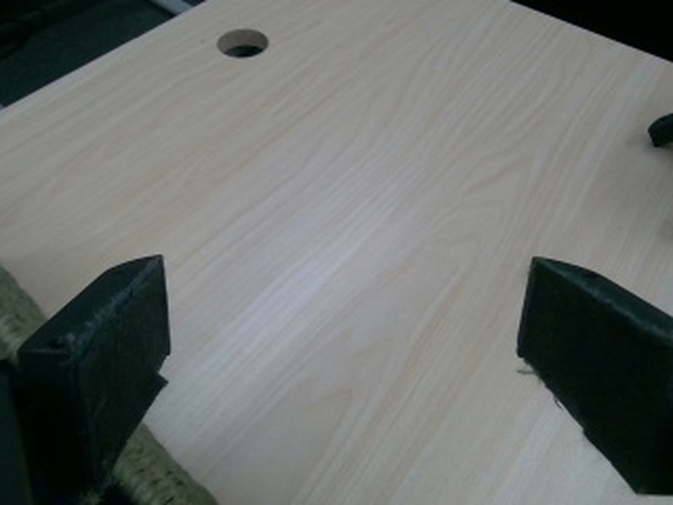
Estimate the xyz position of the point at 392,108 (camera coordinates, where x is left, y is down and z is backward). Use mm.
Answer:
(-47, -124, -397)

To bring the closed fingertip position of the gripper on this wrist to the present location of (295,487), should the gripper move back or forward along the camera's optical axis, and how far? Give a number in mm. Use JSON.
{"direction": "forward", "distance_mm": 116}

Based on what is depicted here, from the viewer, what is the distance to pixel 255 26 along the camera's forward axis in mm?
452

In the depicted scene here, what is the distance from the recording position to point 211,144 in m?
0.358

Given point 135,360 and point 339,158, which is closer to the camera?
point 135,360

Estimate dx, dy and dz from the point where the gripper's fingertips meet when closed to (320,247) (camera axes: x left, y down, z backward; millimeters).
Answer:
(13, -11, -197)

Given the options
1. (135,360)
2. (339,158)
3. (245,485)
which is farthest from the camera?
(339,158)

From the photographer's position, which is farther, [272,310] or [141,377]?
[272,310]

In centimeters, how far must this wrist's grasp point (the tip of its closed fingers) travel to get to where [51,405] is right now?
6.9

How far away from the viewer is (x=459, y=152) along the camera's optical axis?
37.3 cm

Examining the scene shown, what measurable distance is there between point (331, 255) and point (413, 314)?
6.6cm

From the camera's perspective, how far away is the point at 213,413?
0.245 metres

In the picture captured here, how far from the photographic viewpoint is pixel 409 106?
0.400 metres

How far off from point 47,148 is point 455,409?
34.9 centimetres

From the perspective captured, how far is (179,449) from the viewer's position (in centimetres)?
23.4

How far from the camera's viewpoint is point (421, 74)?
16.79 inches

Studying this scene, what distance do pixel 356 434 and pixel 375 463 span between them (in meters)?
0.017

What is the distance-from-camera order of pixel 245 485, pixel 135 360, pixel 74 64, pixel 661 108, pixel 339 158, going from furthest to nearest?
pixel 74 64 → pixel 661 108 → pixel 339 158 → pixel 245 485 → pixel 135 360

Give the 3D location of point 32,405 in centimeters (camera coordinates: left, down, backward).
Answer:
(4.3, 2.1, -6.1)

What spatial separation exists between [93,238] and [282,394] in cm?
16.8

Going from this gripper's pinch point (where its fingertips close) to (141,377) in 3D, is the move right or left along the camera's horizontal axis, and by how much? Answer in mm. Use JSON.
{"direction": "left", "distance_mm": 37}

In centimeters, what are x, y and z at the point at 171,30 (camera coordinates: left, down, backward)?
(16.3, -21.9, -43.8)

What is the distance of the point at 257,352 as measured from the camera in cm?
26.6

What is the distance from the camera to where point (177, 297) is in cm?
28.2

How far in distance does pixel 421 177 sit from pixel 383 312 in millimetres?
121

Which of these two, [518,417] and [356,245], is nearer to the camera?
[518,417]

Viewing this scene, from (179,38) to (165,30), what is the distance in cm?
2.1
